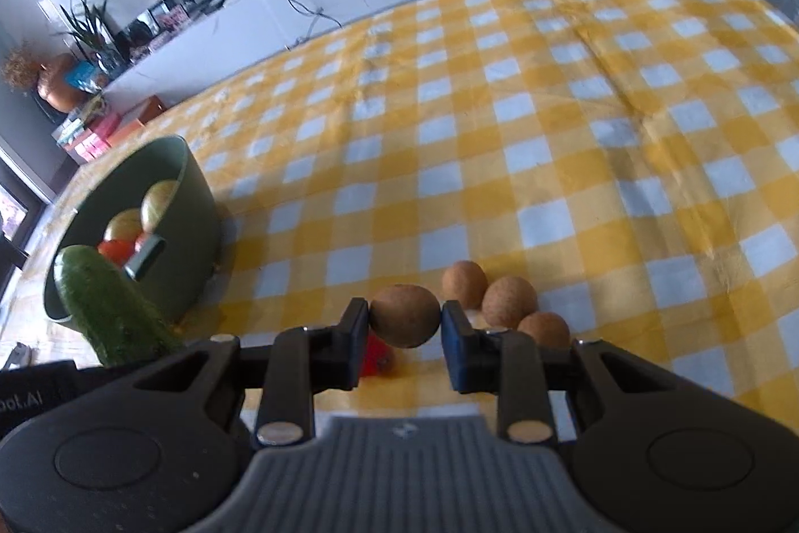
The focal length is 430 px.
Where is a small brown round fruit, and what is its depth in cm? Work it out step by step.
Location: (404, 315)
Edges: (405, 284), (405, 348)
Size in pixels = 348 − 284 = 64 px
Real size ≈ 2.1 cm
Depth = focal length × real size / size in pixels = 430 × 2.1 / 64 = 14.1 cm
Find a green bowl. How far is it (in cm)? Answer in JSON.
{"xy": [171, 269], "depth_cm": 26.3}
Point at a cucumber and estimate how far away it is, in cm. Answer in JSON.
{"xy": [123, 328], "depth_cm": 15.3}
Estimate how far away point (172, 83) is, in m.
1.828
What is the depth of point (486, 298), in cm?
20.4
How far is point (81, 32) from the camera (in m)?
1.646
